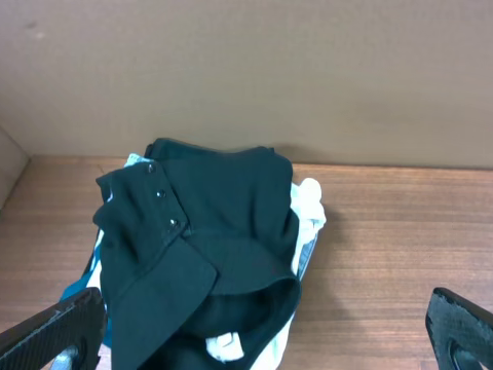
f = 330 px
if the hand moves 40 centimeters straight ahead, does it still fall short of the black garment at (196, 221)
Nope.
What is the distance that the fingertips are from the small white tag? Use centimeters. Roughly is fine. Digits only.
23
Tell me if the black garment is further right than the fingers.
Nope.
